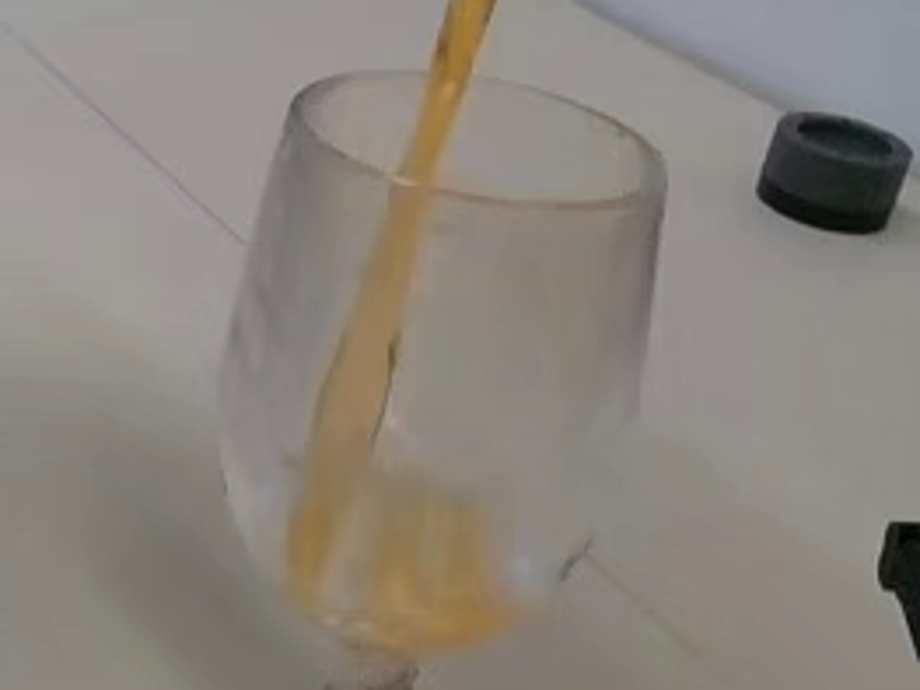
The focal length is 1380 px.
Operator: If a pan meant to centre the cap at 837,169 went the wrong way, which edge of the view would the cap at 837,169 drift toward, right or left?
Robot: Right
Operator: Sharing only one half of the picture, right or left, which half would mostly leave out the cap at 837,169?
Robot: Left
